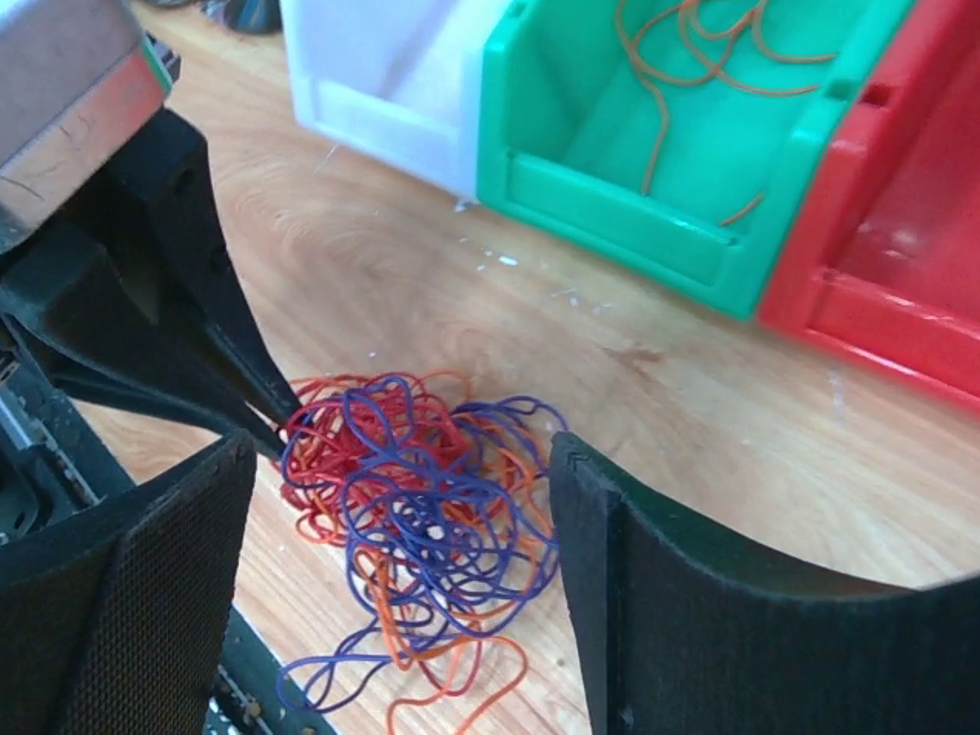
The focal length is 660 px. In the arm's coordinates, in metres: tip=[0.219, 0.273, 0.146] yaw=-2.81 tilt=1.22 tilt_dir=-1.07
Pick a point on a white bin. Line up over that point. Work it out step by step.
White bin: at (384, 50)
Going straight down, the gripper lands at: (557, 504)
Error right in the picture: about -0.073 m
Error up in the picture: about 0.237 m
Picture right, in the arm's axes = (cos(yaw), sin(yaw)) = (cos(-2.81), sin(-2.81)) = (-0.946, -0.326)
Picture up, in the arm's axes = (-sin(yaw), cos(yaw)) = (0.326, -0.946)
Move = error right * picture right + error up * picture up = -0.073 * (-0.946, -0.326) + 0.237 * (0.326, -0.946) = (0.146, -0.200) m
Target = tip + move = (0.219, 0.273) + (0.146, -0.200) = (0.365, 0.073) m
Distance to move = sqrt(0.146^2 + (-0.200)^2) = 0.248 m
Lined up already (within 0.02 m)? 0.248 >= 0.02, so no
